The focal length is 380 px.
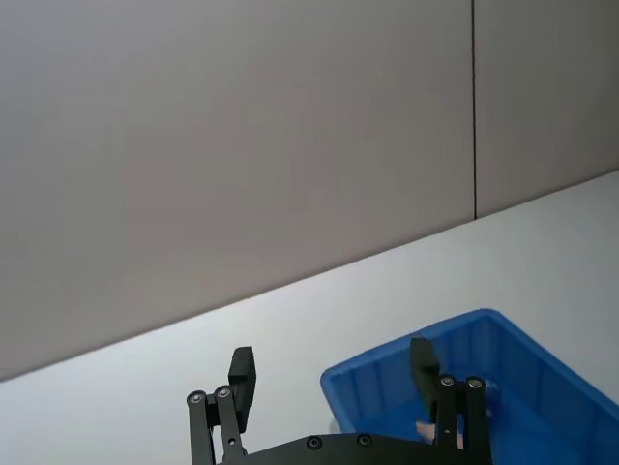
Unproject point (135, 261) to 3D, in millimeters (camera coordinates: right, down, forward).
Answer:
(-236, 46, 511)

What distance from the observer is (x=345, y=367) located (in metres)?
0.325

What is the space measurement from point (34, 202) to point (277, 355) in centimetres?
34.0

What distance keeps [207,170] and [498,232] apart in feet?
1.486

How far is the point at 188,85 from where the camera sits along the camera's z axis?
0.456 meters

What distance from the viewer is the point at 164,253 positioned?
0.520 meters

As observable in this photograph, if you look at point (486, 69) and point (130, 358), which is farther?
point (486, 69)

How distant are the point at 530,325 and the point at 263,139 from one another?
1.284ft

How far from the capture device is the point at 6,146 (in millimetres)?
420

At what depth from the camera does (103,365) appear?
49.1cm

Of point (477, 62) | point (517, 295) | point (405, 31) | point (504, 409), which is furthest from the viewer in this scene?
point (477, 62)

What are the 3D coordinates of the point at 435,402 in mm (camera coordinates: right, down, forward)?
(51, 71, 154)

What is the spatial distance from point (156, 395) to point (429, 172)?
1.614 feet

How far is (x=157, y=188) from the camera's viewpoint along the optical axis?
487 millimetres

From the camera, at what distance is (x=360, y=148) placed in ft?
1.821

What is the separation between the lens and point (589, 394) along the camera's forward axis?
0.868 feet

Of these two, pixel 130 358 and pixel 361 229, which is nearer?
pixel 130 358

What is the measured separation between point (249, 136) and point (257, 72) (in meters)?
0.080

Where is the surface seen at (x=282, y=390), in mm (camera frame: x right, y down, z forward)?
(-30, 175, 406)

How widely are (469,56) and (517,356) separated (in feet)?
1.420

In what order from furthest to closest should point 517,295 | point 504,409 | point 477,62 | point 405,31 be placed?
point 477,62, point 405,31, point 517,295, point 504,409

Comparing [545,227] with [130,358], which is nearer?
[130,358]

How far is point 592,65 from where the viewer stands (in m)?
0.626
